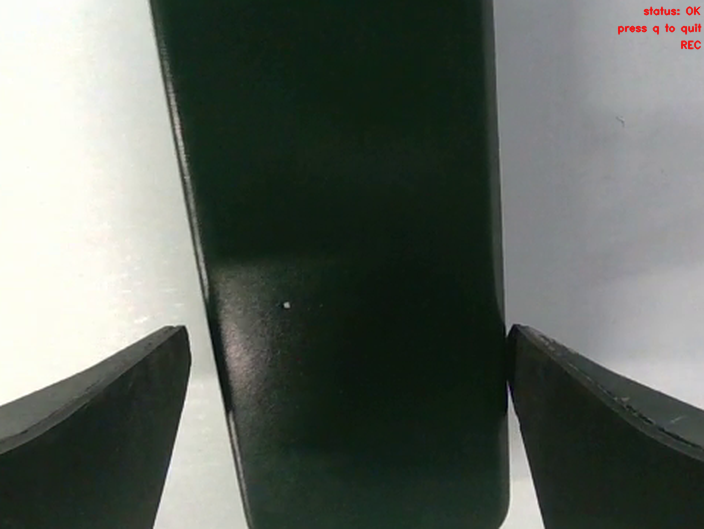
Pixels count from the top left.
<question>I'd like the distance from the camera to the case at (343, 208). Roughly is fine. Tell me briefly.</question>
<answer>About 13 cm.</answer>
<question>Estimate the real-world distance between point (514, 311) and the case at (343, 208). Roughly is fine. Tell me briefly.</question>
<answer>I get 7 cm.</answer>
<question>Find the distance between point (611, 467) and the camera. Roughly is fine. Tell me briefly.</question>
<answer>Estimated at 9 cm.</answer>
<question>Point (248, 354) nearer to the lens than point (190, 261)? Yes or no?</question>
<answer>Yes.</answer>
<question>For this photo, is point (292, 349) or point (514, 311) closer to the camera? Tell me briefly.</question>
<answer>Point (292, 349), it seems.</answer>
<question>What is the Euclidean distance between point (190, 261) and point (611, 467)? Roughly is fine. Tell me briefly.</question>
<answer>It comes to 12 cm.</answer>
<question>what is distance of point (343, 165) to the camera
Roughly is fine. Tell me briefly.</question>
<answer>The depth is 13 cm.</answer>
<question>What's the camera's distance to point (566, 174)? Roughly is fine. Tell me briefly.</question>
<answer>Depth: 16 cm.</answer>
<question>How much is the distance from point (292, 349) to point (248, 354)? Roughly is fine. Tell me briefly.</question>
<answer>About 1 cm apart.</answer>
